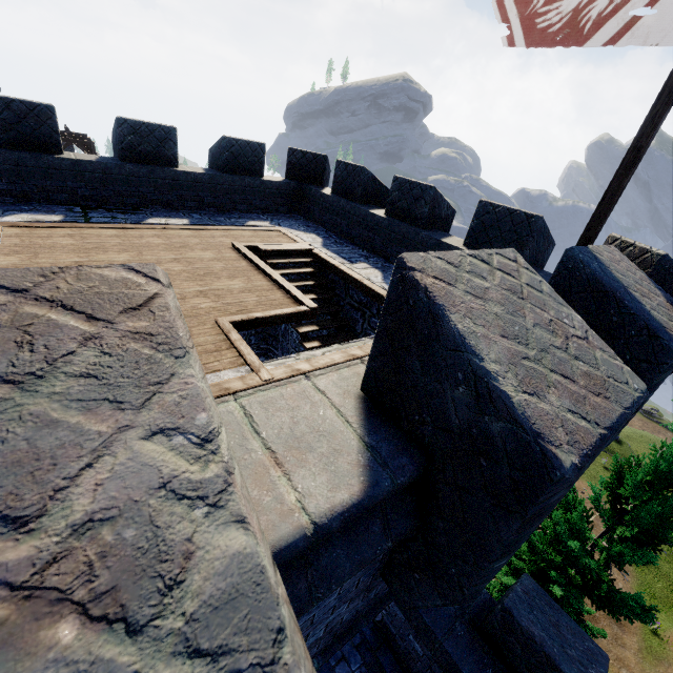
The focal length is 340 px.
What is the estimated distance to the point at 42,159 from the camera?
7438 mm

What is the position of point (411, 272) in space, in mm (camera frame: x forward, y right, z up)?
(1852, 414, 350)

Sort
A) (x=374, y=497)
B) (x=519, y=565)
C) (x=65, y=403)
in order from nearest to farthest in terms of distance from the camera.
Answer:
(x=65, y=403) → (x=374, y=497) → (x=519, y=565)

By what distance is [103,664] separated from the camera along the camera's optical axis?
59cm

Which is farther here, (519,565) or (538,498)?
(519,565)

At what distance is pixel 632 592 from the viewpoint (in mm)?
20594

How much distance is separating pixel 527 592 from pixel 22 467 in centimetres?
716

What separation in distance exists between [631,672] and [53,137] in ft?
101

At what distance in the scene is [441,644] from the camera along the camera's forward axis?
17.3 ft

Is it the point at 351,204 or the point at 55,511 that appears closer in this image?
the point at 55,511

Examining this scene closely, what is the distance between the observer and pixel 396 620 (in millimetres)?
6102

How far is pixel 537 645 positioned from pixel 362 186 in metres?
10.1

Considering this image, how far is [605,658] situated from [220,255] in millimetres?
9327

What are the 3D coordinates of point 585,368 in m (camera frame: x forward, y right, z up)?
(1.96, 1.45, -0.19)

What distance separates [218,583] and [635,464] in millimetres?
12530

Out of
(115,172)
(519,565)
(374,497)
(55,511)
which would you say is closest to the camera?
(55,511)

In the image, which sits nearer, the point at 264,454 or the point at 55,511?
the point at 55,511

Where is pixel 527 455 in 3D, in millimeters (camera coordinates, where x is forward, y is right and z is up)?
(1494, 847, -530)

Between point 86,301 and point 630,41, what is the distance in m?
6.65

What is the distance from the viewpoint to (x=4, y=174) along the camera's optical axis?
7211mm

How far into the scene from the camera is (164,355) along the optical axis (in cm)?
97

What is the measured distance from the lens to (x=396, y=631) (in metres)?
6.16

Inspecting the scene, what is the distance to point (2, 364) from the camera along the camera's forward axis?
2.62 feet
